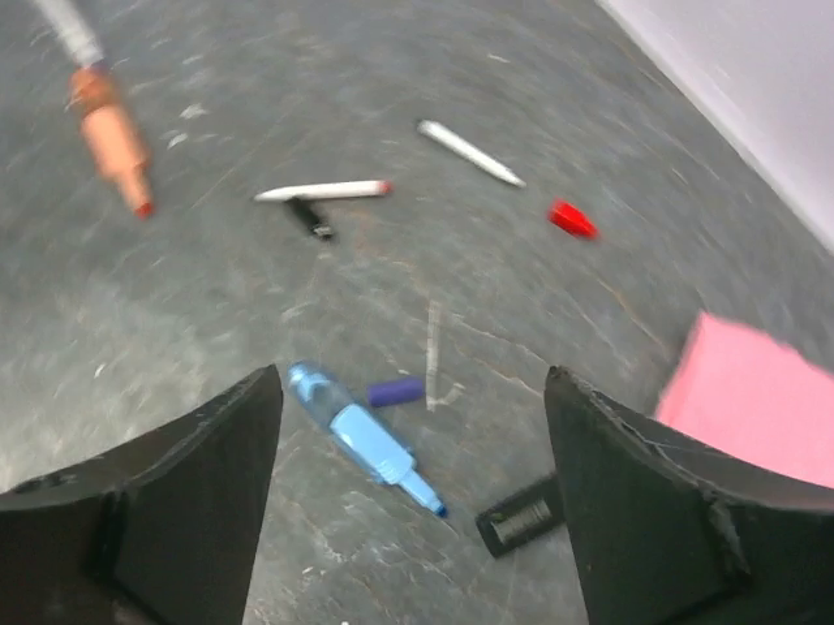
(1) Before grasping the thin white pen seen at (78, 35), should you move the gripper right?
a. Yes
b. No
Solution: b. No
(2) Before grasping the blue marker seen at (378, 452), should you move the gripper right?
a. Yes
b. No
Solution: b. No
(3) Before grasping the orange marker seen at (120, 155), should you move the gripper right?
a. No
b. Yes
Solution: a. No
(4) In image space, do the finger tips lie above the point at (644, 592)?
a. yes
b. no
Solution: a. yes
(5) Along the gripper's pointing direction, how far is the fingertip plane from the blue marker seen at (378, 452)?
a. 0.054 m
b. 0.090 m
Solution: a. 0.054 m
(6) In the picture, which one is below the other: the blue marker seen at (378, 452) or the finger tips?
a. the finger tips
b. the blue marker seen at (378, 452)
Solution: b. the blue marker seen at (378, 452)
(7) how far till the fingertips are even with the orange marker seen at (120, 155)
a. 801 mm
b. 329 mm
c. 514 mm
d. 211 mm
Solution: d. 211 mm
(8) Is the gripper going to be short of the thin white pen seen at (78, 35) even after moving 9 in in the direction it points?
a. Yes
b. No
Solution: a. Yes
